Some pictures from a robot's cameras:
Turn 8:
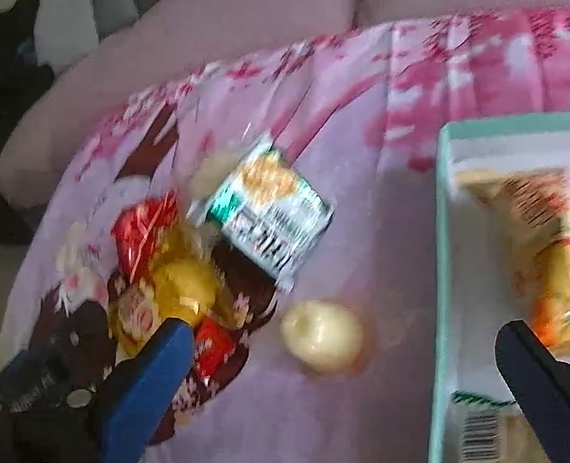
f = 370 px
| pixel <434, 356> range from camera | 15.5 centimeters |
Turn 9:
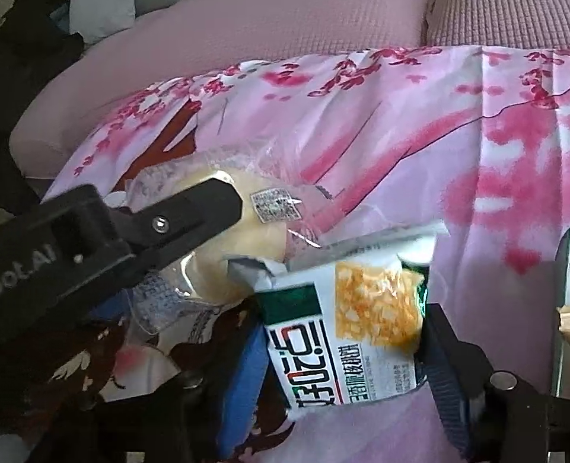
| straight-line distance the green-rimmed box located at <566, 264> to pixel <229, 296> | 12.8 centimeters |
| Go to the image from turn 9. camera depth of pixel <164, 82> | 41.2 centimeters |
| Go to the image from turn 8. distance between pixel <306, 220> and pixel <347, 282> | 4.1 centimeters |
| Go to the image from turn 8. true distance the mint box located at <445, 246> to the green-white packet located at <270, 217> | 9.4 centimeters |
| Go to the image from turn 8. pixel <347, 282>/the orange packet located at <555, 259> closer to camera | The orange packet located at <555, 259> |
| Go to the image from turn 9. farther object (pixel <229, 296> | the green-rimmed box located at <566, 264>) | Pixel <229, 296> |
